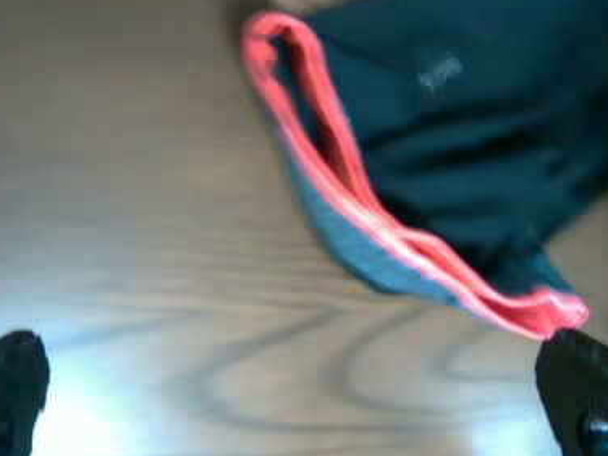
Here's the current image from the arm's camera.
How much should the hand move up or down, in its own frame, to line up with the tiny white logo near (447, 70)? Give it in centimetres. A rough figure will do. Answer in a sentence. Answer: The up/down move of the end effector in its own frame that lines it up with the tiny white logo near (447, 70) is 3cm down.
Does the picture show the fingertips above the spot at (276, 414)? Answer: Yes.
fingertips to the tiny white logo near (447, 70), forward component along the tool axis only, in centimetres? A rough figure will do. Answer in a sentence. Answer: The gripper's remaining advance to be level with the tiny white logo near (447, 70) is 31cm.
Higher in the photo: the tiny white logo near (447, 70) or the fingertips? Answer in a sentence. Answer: The tiny white logo near (447, 70) is higher in the photo.
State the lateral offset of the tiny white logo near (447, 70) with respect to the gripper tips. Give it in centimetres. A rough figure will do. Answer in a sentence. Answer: Measured sideways from the fingers, the position of the tiny white logo near (447, 70) is 11cm right.
